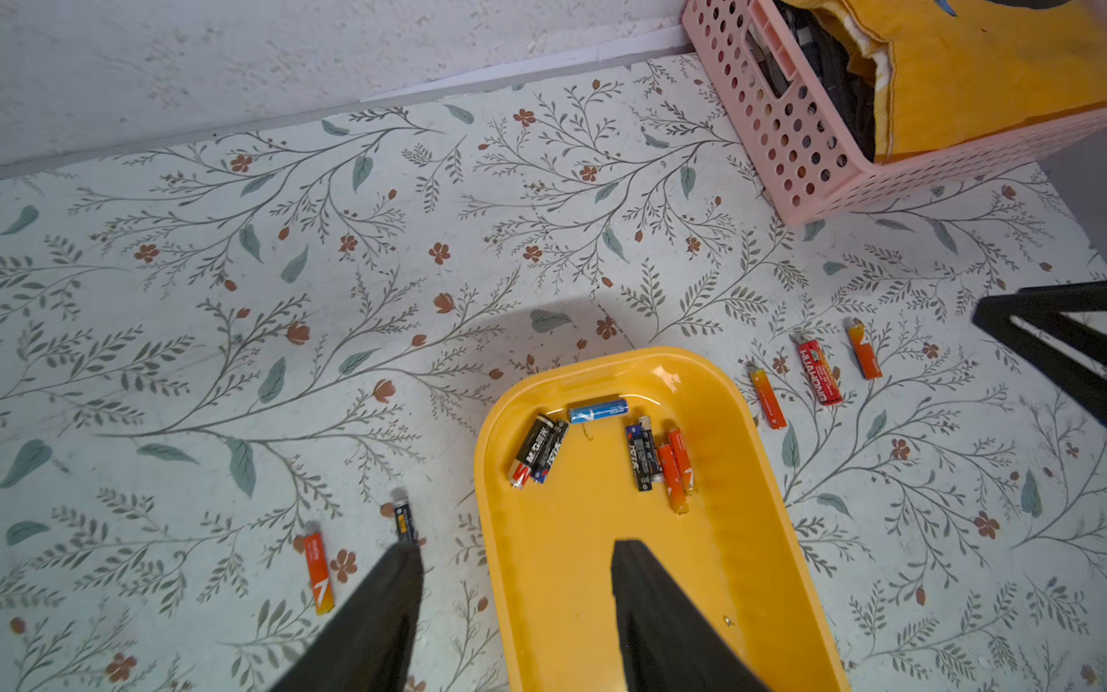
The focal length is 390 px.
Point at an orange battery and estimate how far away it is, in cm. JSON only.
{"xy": [759, 376], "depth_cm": 28.7}
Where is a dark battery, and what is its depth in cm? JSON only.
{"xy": [636, 445], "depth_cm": 26.8}
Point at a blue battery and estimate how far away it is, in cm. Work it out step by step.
Position in the image: (586, 414)
Opposite edges: (569, 417), (628, 405)
Span in the image = √((628 - 569)² + (417 - 405)²) = 60 px
Physical span ≈ 4.3 cm
Distance from the camera = focal length × physical span / span in the image = 390 × 4.3 / 60 = 27.9 cm
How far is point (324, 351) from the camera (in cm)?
27.6
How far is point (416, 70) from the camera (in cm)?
34.7
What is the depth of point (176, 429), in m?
0.26
